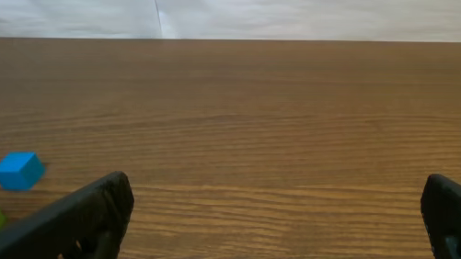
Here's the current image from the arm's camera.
In the pointing direction, the distance still to close between the jaws and the blue cube at 20,169 is 14.7 cm.
Aligning the TCP with the blue cube at 20,169 requires a shift to the left.
